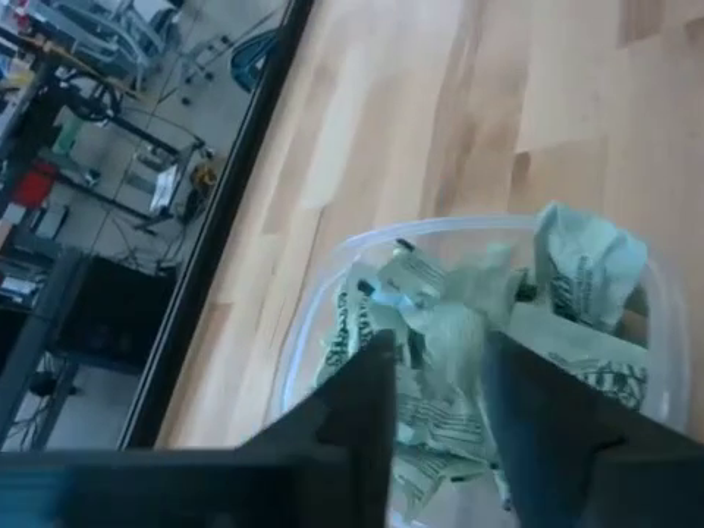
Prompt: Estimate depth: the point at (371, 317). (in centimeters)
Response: 15.8cm

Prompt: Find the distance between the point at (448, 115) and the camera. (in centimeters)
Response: 26.6cm

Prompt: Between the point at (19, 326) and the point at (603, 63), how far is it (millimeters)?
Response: 3084mm

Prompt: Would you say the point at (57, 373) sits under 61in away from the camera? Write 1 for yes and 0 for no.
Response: 0

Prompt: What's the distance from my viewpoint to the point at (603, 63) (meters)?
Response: 0.200m

